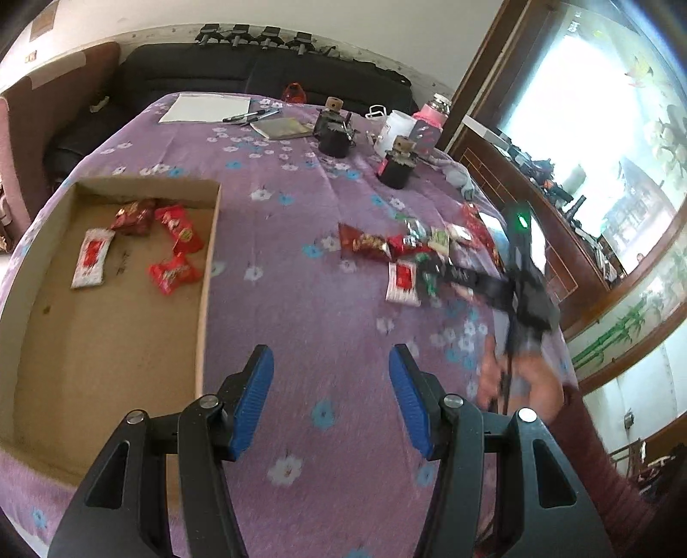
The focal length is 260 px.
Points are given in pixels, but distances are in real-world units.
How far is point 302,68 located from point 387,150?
3.871 feet

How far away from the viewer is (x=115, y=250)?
0.655 feet

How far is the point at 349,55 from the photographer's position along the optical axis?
1187mm

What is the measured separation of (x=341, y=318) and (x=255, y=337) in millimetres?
84

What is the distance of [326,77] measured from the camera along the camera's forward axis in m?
1.17

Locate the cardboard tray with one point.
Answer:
[206,275]

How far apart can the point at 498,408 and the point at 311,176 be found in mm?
388

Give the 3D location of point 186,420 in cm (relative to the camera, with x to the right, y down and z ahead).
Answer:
(-4.3, 4.1, 6.3)

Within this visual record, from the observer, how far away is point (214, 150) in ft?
1.18

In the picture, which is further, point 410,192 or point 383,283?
point 410,192

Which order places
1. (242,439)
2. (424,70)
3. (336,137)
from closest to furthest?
1. (242,439)
2. (336,137)
3. (424,70)

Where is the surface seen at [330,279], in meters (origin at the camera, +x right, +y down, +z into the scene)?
(0.000, -0.002, 0.278)

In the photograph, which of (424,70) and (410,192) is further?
(424,70)

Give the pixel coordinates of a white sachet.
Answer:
[92, 262]

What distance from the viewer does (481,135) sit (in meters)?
1.07

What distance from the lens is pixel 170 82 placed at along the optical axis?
920mm

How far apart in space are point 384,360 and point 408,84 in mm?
1801

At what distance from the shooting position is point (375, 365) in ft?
0.76

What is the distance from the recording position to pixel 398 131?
0.47m
